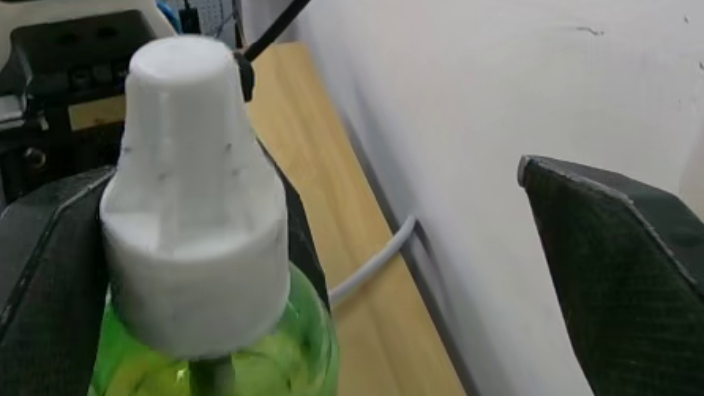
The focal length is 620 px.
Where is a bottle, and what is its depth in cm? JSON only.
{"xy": [213, 390], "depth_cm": 9.3}
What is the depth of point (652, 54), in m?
0.20
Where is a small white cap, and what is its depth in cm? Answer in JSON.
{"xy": [191, 209], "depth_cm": 8.0}
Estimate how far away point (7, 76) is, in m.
0.16
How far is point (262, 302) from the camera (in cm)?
8.7
